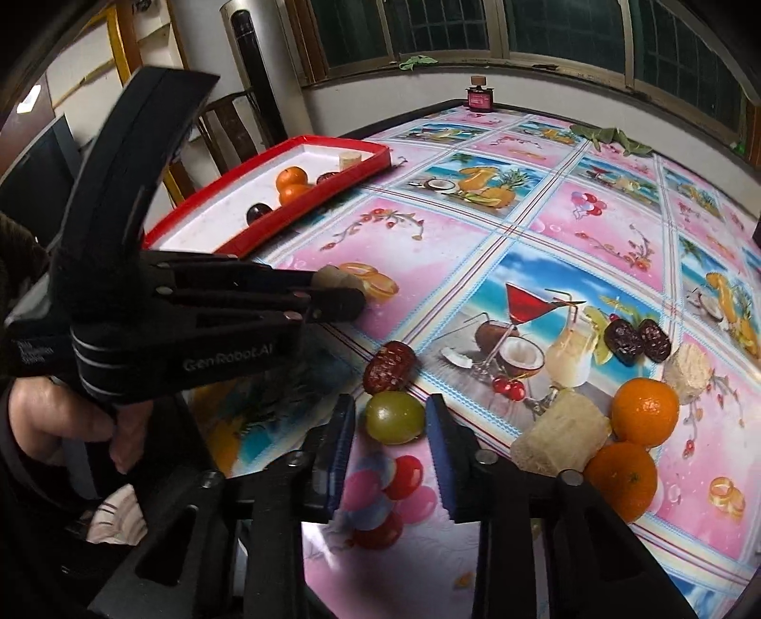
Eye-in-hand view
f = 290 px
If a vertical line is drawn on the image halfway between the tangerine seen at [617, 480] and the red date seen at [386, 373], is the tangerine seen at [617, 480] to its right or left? right
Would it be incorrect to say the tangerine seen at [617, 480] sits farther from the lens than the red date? yes
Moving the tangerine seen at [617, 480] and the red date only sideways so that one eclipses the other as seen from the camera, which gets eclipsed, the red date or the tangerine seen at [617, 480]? the red date
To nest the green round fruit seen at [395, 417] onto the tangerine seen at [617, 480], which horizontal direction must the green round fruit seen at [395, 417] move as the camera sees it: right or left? right
